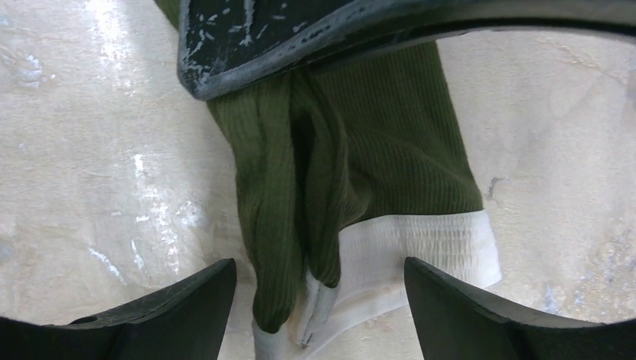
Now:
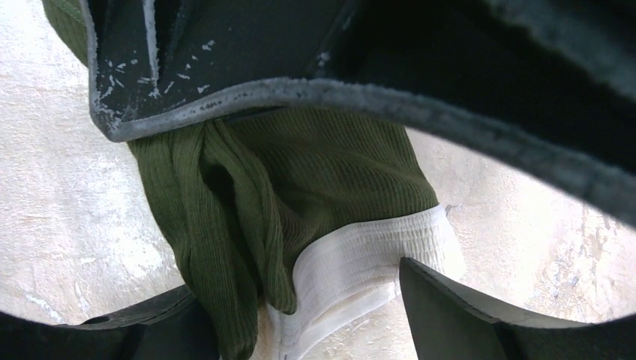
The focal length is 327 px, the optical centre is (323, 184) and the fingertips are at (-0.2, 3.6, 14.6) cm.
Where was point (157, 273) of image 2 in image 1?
[204, 234]
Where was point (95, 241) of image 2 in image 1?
[149, 201]
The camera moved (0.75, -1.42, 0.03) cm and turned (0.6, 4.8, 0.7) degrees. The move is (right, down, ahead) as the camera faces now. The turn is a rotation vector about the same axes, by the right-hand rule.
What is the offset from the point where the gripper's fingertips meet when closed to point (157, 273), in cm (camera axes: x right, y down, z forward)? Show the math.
Match in image 1: (204, 234)
Lens distortion: small
Corrected for the turn = (204, 234) rotated by (-0.6, -4.8, -0.7) degrees = (172, 241)
Disparity in y = 241 − 273 = -32 px
Pixels from centre = 241 − 184 = 57 px
Depth = (focal length × move down − pixels from centre × move ahead) / disparity = (327 × (-1.42) − 57 × 0.03) / (-32) = (-464.34 − 1.71) / (-32) = -466.05 / (-32) = 14.6 cm
Right of the camera = (x − centre x) × depth / focal length = (157 − 323) × 14.6 / 327 = -7.4 cm
Down from the camera = (y − centre y) × depth / focal length = (273 − 184) × 14.6 / 327 = 4.0 cm
From the fingertips = (right, down, depth) − fingertips = (-7.4, 4.0, 14.6) − (-0.2, 3.6, 14.6) = (-7.2, 0.4, 0.0) cm
If I closed now, would that point be between the fingertips? no
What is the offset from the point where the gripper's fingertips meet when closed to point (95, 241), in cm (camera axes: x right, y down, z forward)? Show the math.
Match in image 1: (149, 201)
Lens distortion: small
Corrected for the turn = (149, 201) rotated by (-0.6, -4.8, -0.7) degrees = (112, 208)
Disparity in y = 208 − 241 = -33 px
Pixels from centre = 208 − 184 = 24 px
Depth = (focal length × move down − pixels from centre × move ahead) / disparity = (327 × (-1.42) − 24 × 0.03) / (-33) = (-464.34 − 0.72) / (-33) = -465.06 / (-33) = 14.1 cm
Right of the camera ≈ -10.0 cm
Down from the camera ≈ 2.5 cm
From the fingertips = (right, down, depth) − fingertips = (-10.0, 2.5, 14.1) − (-0.2, 3.6, 14.6) = (-9.8, -1.1, -0.5) cm
If I closed now, would that point be between the fingertips? no
